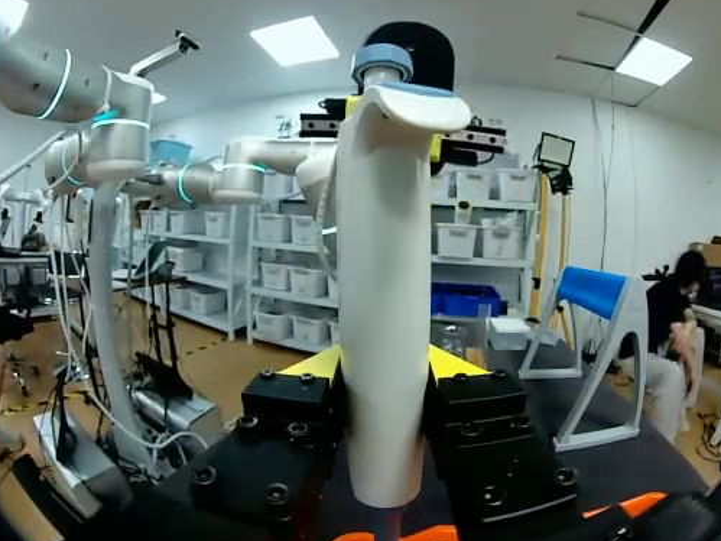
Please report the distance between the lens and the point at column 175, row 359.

1.65 m.

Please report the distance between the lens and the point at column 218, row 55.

2.09 m.

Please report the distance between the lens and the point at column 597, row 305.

0.37 m.

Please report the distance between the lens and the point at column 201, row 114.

3.38 m.

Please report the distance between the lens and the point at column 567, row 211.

1.97 m.

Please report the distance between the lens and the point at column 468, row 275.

2.60 m.

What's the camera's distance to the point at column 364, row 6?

1.49 m.

